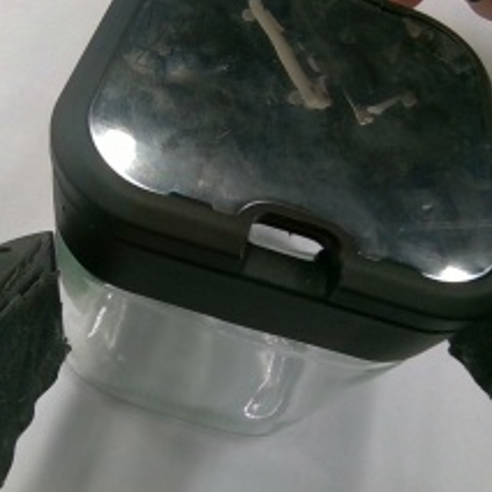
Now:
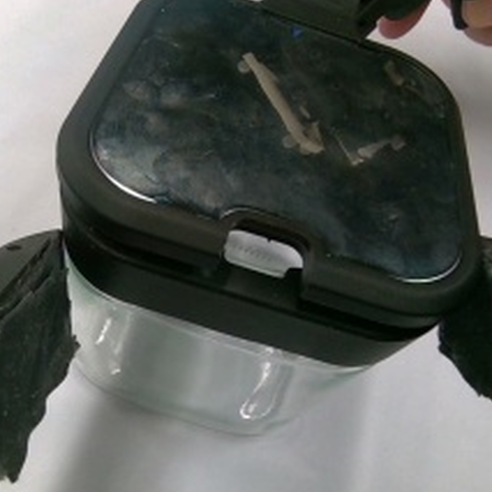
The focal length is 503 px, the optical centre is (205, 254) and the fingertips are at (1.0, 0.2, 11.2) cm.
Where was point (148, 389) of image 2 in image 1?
[143, 386]
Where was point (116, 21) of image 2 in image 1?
out of view
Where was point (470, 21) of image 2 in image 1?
out of view
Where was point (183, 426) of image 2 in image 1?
[181, 425]
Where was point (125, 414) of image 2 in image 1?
[117, 413]
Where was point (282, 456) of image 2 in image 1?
[290, 456]
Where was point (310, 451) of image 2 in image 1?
[320, 451]
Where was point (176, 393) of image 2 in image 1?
[173, 391]
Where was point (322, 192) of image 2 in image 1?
[350, 179]
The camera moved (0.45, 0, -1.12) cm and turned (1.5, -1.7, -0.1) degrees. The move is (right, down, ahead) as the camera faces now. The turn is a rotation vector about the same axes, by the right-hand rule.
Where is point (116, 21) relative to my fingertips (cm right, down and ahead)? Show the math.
Same point in image 1: out of view, so can't triangulate
Depth ≈ 24.0 cm
Right of the camera = (x - centre x) * depth / focal length = (116 - 205) * 24.0 / 503 = -4.2 cm
Down from the camera = (y - centre y) * depth / focal length = (21 - 254) * 24.0 / 503 = -11.1 cm
From the fingertips = (right, down, depth) - fingertips = (-4.2, -11.1, 24.0) - (1.0, 0.2, 11.2) = (-5.2, -11.3, 12.8) cm
Between the fingers? no
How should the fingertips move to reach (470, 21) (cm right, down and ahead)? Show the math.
Same point in image 1: out of view, so can't triangulate
Depth ≈ 17.8 cm
Right of the camera = (x - centre x) * depth / focal length = (470 - 205) * 17.8 / 503 = 9.4 cm
Down from the camera = (y - centre y) * depth / focal length = (21 - 254) * 17.8 / 503 = -8.2 cm
From the fingertips = (right, down, depth) - fingertips = (9.4, -8.2, 17.8) - (1.0, 0.2, 11.2) = (8.4, -8.4, 6.6) cm
Between the fingers? no
